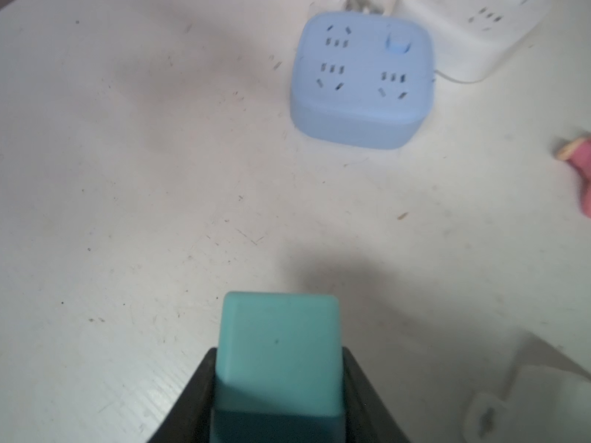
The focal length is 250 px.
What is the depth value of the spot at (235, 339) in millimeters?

77 mm

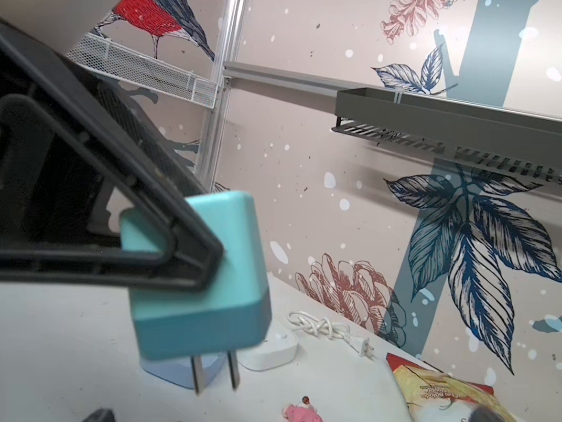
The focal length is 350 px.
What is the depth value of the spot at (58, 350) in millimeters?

434 mm

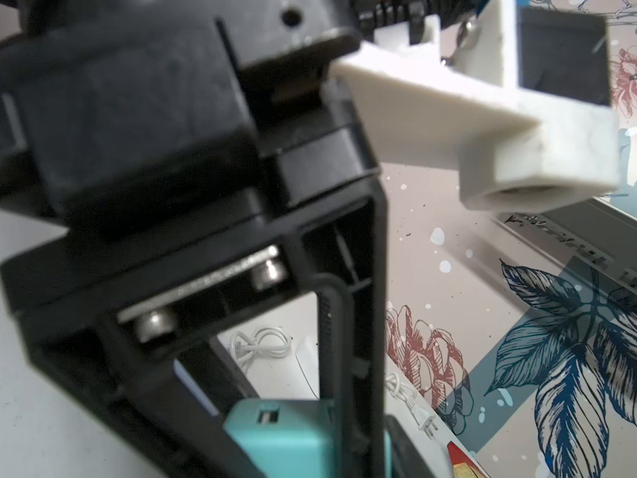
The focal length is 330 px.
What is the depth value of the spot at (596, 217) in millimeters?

433 mm

